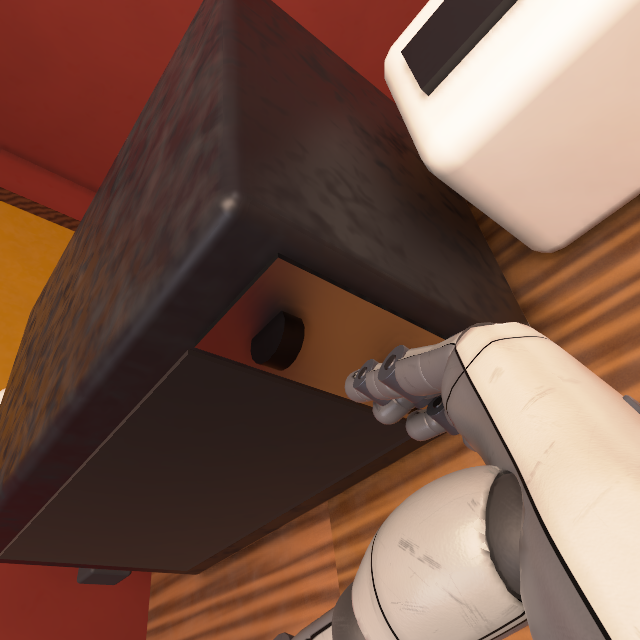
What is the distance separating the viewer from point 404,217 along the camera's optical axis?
0.47 meters

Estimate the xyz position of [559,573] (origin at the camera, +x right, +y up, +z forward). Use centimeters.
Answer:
(3.4, -3.6, 7.2)

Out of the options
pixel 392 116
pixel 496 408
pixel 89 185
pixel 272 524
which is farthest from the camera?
pixel 89 185

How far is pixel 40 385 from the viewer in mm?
575

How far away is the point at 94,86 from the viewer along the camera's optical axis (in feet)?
6.15

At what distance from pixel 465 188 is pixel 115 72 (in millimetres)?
1834

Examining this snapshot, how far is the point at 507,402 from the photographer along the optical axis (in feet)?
0.34

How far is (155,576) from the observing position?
101.7 cm

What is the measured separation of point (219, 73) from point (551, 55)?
0.26 metres

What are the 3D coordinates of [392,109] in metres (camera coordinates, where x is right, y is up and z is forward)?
(0.100, 0.291, 0.693)

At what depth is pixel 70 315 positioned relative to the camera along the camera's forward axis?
0.58 metres

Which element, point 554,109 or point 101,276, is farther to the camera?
point 101,276

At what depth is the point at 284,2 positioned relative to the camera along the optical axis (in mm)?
1742

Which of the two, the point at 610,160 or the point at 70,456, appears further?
the point at 70,456

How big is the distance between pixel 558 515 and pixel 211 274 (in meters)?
0.29

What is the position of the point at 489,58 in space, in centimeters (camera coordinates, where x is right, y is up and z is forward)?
(13.5, 20.9, 40.0)

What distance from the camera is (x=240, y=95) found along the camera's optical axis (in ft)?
1.26

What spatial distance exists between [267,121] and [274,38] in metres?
0.20

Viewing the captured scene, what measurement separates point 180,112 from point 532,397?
46.8 centimetres

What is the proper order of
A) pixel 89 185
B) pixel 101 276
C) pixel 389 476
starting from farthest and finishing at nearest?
1. pixel 89 185
2. pixel 389 476
3. pixel 101 276

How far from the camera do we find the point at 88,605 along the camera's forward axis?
131.2 cm

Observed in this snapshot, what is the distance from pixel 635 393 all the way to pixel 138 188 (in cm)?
50.9
